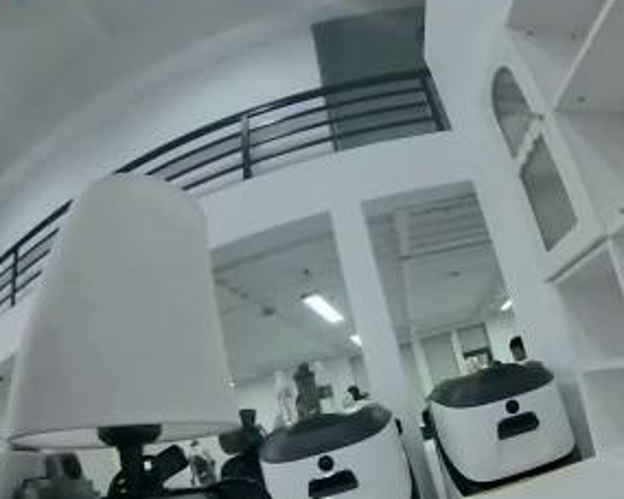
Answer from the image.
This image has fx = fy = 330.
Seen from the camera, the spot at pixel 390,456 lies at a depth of 3 ft.
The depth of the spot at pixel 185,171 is 11 ft.
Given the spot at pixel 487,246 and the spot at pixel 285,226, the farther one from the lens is the spot at pixel 487,246.
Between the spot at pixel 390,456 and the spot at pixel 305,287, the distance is 9 ft.
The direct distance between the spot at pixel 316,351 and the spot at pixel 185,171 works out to 8 ft.
